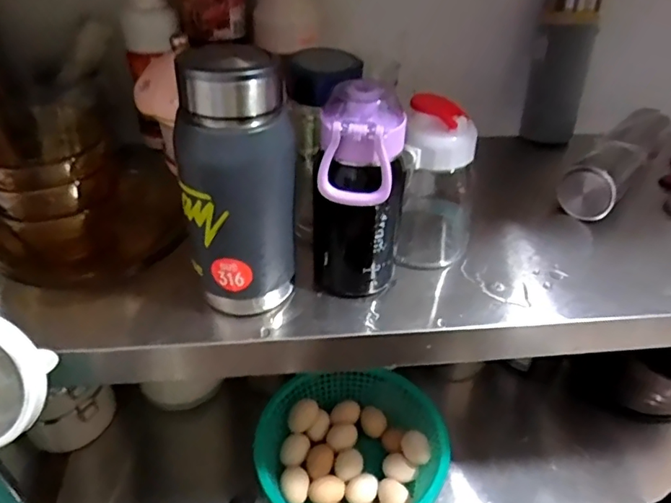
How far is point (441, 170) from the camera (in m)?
0.490
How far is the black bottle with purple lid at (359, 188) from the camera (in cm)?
46.1
